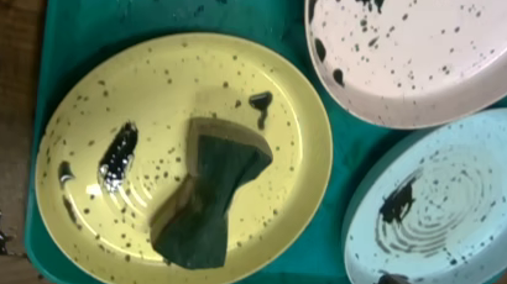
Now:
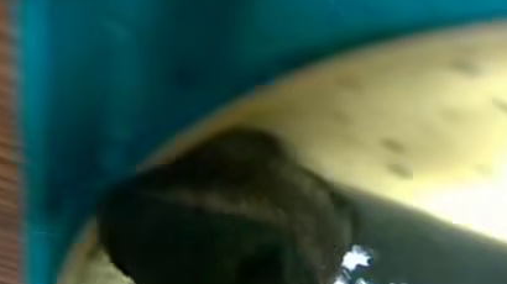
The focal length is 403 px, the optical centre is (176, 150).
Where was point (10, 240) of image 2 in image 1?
[13, 129]
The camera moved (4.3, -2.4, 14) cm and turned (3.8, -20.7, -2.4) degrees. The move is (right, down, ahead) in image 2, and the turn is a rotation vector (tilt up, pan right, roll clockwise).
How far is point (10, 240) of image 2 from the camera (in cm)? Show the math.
Same point in image 1: (13, 129)
Lens distortion: small
Without the rotation = (13, 129) rotated by (-3.8, 20.7, 2.4) degrees = (167, 153)
Disparity in x = 167 - 10 = 157 px
Pixels from centre = 167 - 176 = -9 px
Depth = (focal length × move right - pixels from centre × move ahead) / disparity = (403 × 4.3 - (-9) × 14) / 157 = (1732.9 - (-126)) / 157 = 1858.9 / 157 = 11.8 cm
